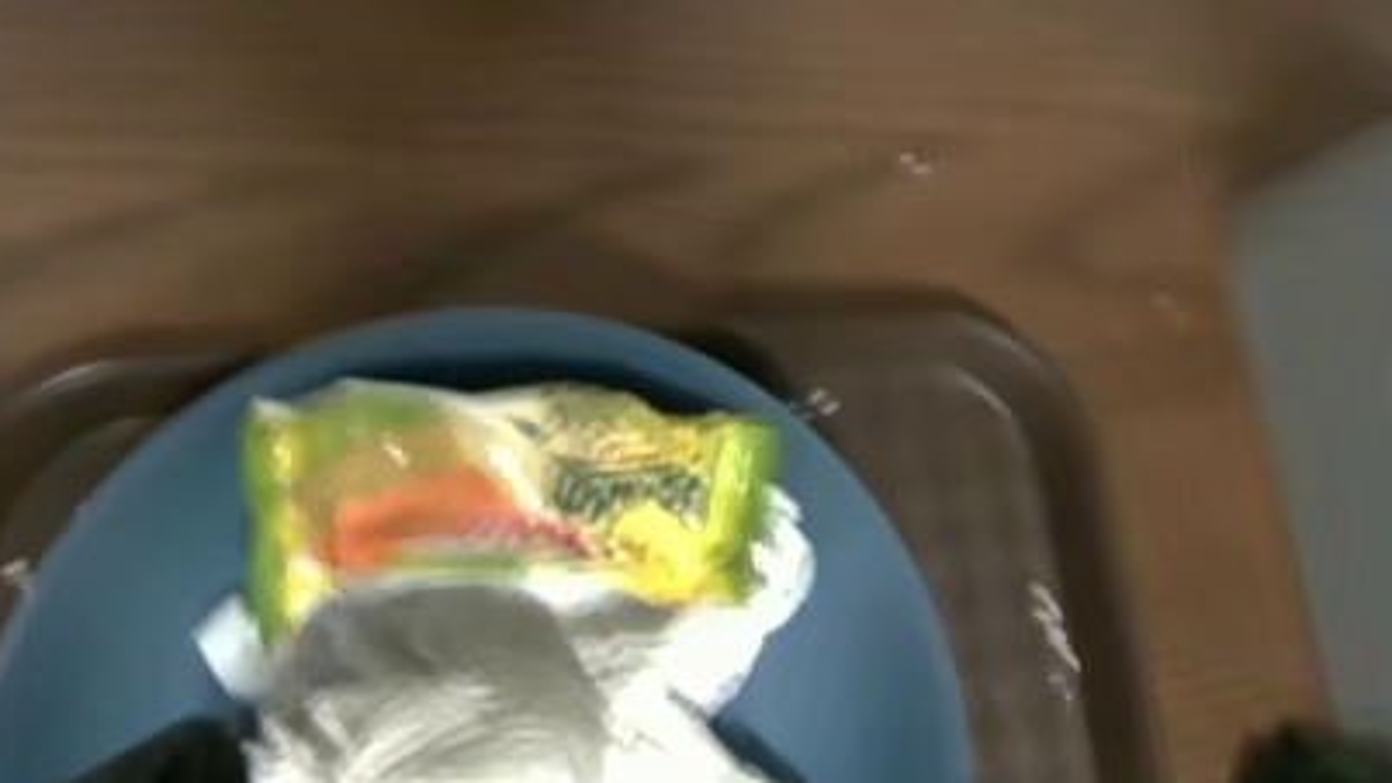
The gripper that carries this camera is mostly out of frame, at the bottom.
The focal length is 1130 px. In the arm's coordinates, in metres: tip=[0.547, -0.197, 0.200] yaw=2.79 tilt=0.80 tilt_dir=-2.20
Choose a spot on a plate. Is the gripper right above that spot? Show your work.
Plate: pixel (846, 715)
Going straight down, the gripper lands at: (541, 751)
Gap right in the image ≈ 0.078 m
Gap up in the image ≈ 0.008 m
Image right, in the arm's axes = (cos(yaw), sin(yaw)) = (cos(2.79), sin(2.79)) = (-0.939, 0.344)
Image up, in the arm's axes = (-sin(yaw), cos(yaw)) = (-0.344, -0.939)
Move = gap right * image right + gap up * image up = 0.078 * (-0.939, 0.344) + 0.008 * (-0.344, -0.939) = (-0.076, 0.019) m
New position = tip + move = (0.547, -0.197) + (-0.076, 0.019) = (0.471, -0.178) m
Length of the move = sqrt((-0.076)^2 + 0.019^2) = 0.078 m
Lined up (within 0.02 m)? 0.078 >= 0.02, so no
